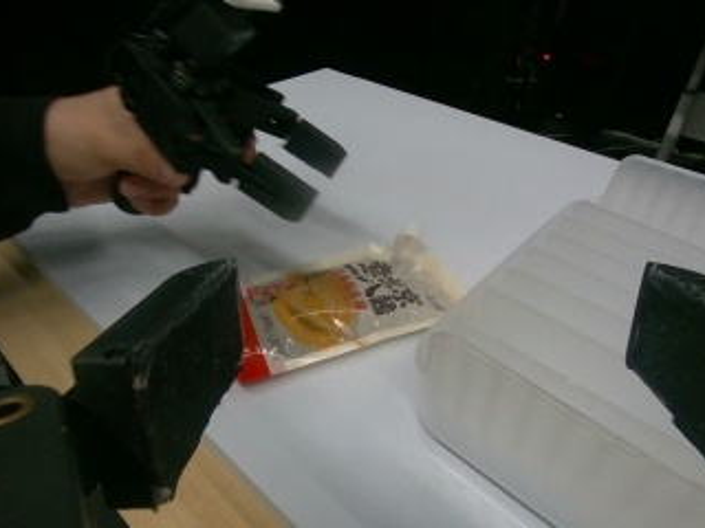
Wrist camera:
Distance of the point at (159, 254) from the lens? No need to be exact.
39 centimetres
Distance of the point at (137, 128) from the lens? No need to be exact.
28 centimetres
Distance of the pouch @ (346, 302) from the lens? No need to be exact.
31 centimetres
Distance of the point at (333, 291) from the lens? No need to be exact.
32 centimetres
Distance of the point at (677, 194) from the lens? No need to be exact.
31 centimetres
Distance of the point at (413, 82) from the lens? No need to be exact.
165 centimetres
